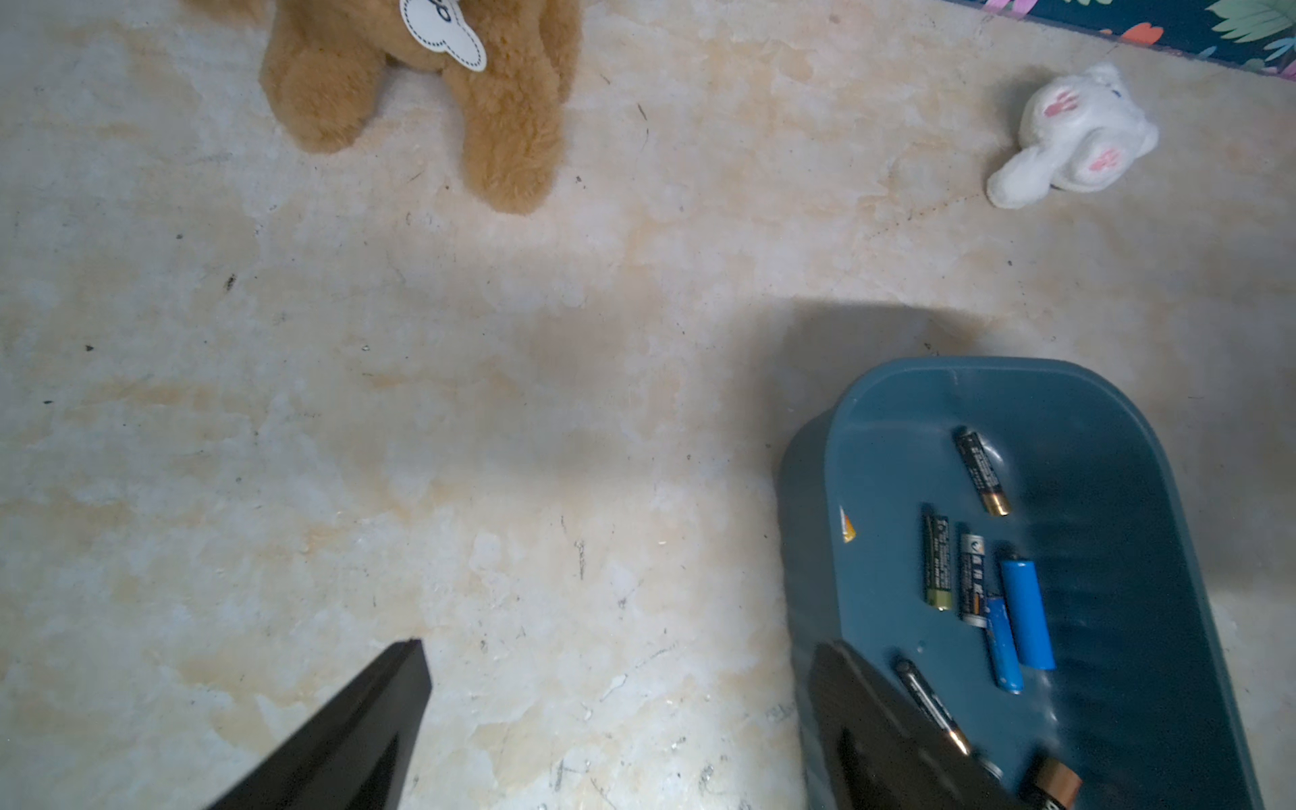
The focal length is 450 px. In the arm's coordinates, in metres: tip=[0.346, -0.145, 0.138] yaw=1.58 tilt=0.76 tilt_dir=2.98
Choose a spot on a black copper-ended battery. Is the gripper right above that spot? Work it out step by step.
Black copper-ended battery: pixel (969, 445)
Spot straight below the gripper: (591, 596)
Gap right in the picture ≈ 0.206 m
Gap up in the picture ≈ 0.068 m
Picture right, in the arm's axes = (cos(yaw), sin(yaw)) = (cos(1.58), sin(1.58)) = (-0.009, 1.000)
Picture up, in the arm's axes = (-sin(yaw), cos(yaw)) = (-1.000, -0.009)
Move = gap right × picture right + gap up × picture up = 0.206 × (-0.009, 1.000) + 0.068 × (-1.000, -0.009) = (-0.070, 0.205) m
Target = tip + move = (0.346, -0.145) + (-0.070, 0.205) = (0.276, 0.060) m
Distance to move = √((-0.070)² + 0.205²) = 0.217 m
Lined up (within 0.02 m)? 0.217 ≥ 0.02, so no
